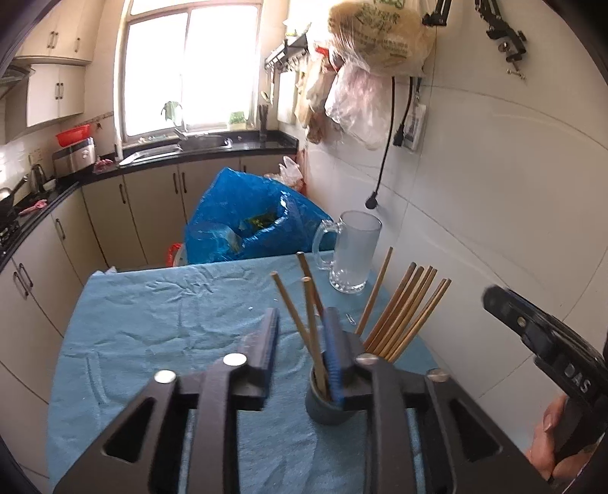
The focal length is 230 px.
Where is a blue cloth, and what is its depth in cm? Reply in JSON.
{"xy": [138, 323], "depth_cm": 34.2}
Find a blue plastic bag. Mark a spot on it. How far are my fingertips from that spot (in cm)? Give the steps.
Where the fingertips would meet: at (301, 314), depth ≈ 13.1 cm
Blue plastic bag: at (247, 217), depth ≈ 76.6 cm
Forward = object depth - fingertip depth = 76.6 - 13.1 = 63.5 cm
Right of the fingertips ≈ -18.1 cm
Down from the fingertips ≈ -15.9 cm
Straight-line distance = sqrt(forward^2 + right^2 + down^2) = sqrt(63.5^2 + (-18.1)^2 + (-15.9)^2) = 67.9 cm
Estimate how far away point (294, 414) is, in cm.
26.4
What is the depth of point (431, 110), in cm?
38.2
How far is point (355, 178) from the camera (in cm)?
75.0
